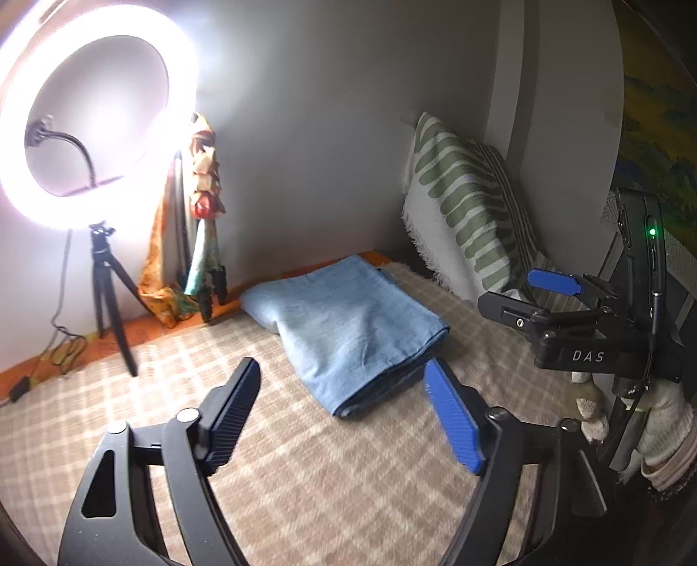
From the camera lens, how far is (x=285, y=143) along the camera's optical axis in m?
0.396

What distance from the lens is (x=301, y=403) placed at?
0.301 m

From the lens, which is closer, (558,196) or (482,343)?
(482,343)

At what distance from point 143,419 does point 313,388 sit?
22.4 cm

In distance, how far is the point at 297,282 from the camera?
43.8cm

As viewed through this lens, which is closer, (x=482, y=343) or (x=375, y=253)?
(x=482, y=343)

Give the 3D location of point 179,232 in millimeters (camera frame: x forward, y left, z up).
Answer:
(335, 240, 86)

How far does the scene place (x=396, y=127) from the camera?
1.736 feet

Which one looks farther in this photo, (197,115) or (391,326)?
(391,326)

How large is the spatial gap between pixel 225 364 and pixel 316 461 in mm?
177

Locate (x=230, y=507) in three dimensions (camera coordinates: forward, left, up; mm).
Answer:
(180, 109, -209)

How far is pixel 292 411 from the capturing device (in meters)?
0.290

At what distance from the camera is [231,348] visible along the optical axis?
354 mm

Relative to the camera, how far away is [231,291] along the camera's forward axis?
46.2 centimetres

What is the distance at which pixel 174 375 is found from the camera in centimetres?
29.5

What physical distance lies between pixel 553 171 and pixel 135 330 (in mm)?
1521

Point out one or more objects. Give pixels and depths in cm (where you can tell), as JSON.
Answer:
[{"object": "tripod", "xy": [106, 272]}, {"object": "beige checked blanket", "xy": [305, 479], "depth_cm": 22.1}]

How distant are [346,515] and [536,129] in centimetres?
144.9
